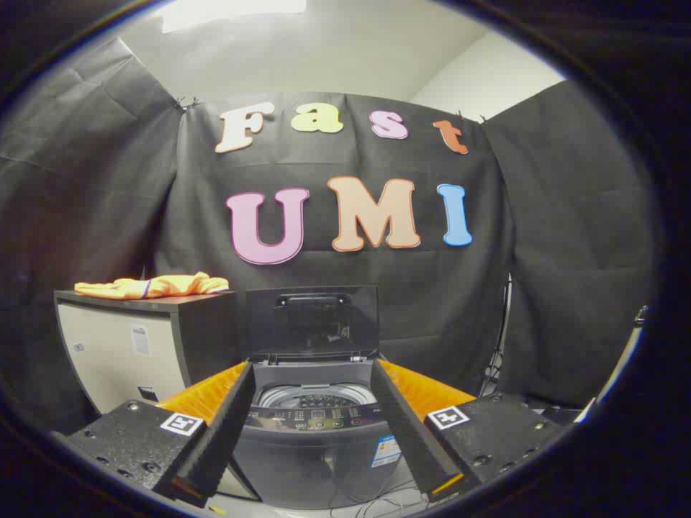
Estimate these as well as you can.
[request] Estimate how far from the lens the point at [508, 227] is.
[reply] Seen from the camera, the point at [508, 227] lies at a depth of 97.9 centimeters.
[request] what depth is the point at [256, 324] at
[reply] The distance from the camera to the point at [256, 324] is 53.4 centimeters.
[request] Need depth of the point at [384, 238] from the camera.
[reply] The distance from the camera to the point at [384, 238] is 84.8 centimeters.
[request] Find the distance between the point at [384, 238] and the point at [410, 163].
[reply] distance from the point at [384, 238] to the point at [410, 163] is roughly 41.3 centimeters
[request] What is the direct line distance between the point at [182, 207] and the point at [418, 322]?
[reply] The direct distance between the point at [182, 207] and the point at [418, 322] works out to 105.5 centimeters.
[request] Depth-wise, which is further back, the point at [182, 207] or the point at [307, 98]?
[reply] Of the point at [182, 207] and the point at [307, 98], the camera is farther from the point at [307, 98].
